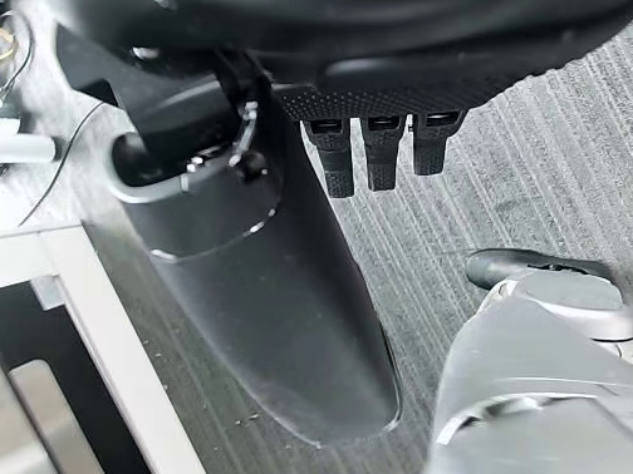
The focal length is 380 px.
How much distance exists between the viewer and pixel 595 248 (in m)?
0.505

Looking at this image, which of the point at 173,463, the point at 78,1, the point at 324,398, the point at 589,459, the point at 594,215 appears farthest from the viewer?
the point at 173,463

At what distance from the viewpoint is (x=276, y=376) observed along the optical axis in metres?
0.081

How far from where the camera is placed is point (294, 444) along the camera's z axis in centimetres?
77.2

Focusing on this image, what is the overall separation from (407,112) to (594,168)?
555mm

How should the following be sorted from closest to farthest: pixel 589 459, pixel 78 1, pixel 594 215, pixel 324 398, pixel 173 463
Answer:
1. pixel 78 1
2. pixel 324 398
3. pixel 589 459
4. pixel 594 215
5. pixel 173 463

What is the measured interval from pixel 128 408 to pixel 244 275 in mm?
865

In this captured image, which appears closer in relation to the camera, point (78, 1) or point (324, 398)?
point (78, 1)

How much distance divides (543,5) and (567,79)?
58.0cm

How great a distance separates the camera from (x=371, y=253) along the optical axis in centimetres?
64.9

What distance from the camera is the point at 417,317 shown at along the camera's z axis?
0.627 meters

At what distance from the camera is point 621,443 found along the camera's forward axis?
128 millimetres

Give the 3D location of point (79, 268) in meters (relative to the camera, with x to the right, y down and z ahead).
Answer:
(-0.494, 0.067, 0.838)

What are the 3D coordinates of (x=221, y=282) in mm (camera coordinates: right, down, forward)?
(-16, 8, 68)

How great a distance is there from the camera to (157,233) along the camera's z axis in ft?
0.206

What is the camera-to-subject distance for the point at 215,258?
0.066 meters

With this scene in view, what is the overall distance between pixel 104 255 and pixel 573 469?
963 mm

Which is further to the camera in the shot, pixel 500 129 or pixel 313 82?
pixel 500 129

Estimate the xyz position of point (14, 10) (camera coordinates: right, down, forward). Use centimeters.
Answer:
(-67.8, -51.2, 88.7)

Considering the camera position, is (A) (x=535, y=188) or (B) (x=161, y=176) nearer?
(B) (x=161, y=176)

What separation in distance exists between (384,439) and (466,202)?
0.449m

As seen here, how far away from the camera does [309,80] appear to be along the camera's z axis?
0.200ft

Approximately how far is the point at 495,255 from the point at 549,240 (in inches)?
3.01
